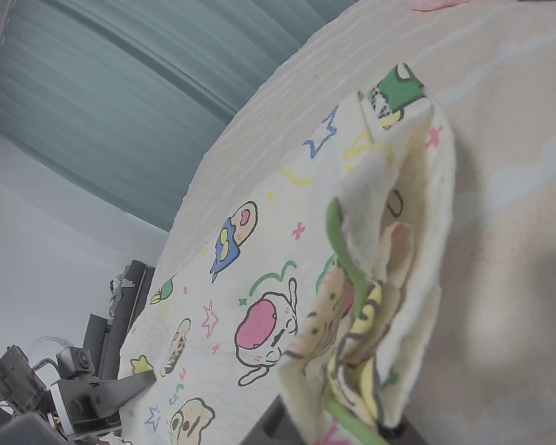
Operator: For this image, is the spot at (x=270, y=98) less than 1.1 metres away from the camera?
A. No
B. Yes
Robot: B
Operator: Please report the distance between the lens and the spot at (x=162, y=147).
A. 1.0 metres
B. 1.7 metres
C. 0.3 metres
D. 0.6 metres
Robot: B
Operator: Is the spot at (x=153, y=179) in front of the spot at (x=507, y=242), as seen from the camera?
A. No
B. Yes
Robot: A
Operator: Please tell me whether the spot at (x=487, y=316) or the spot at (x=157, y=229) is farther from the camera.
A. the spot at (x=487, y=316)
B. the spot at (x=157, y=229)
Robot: B
